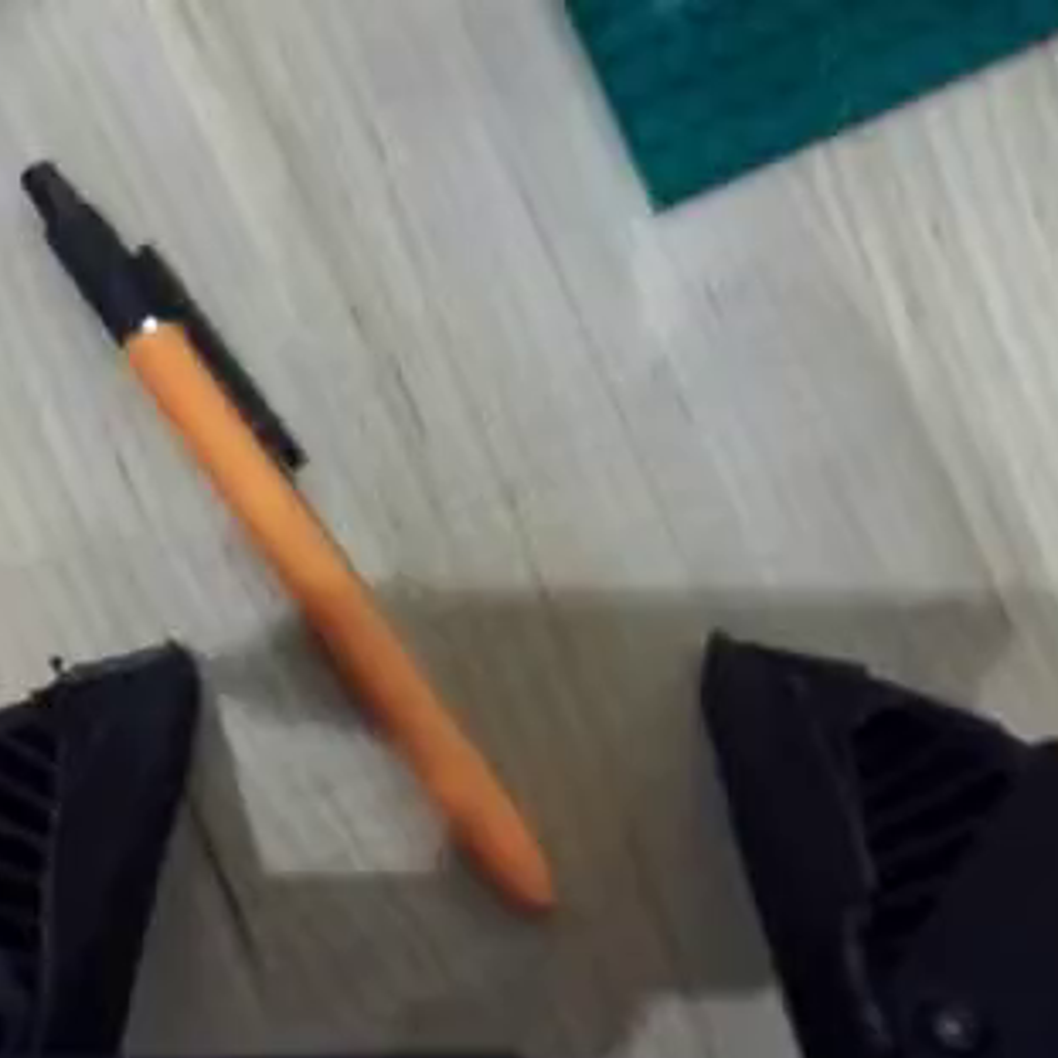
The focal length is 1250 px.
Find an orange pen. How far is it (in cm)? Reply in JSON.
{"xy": [294, 542], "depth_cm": 20.3}
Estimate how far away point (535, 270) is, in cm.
21.0
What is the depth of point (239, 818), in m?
0.210
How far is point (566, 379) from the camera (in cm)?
21.0
